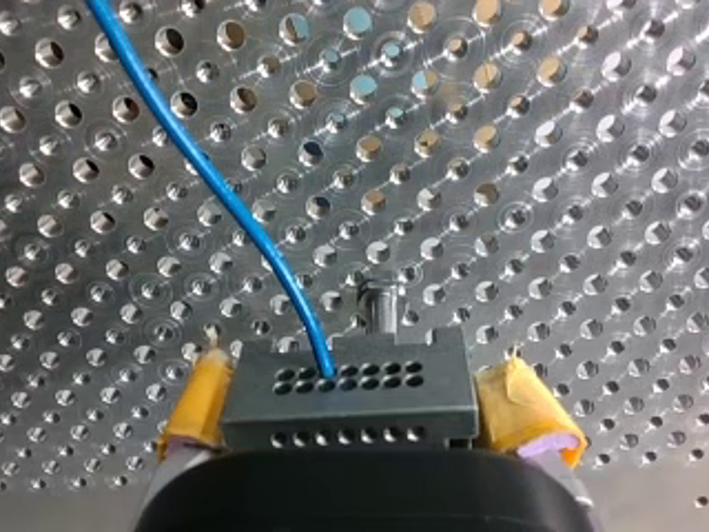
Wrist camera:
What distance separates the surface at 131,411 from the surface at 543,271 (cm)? 18.5 cm.
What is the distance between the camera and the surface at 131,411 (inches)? 11.5 in.
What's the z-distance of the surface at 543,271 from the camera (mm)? 251 mm.
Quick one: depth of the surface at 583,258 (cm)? 24.8 cm.
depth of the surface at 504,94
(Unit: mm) 220 mm.
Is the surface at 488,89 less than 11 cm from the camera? No.
